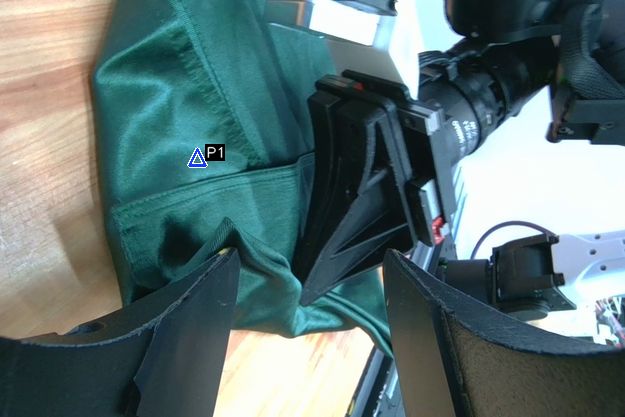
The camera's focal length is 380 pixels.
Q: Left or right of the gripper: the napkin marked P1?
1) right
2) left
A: 2)
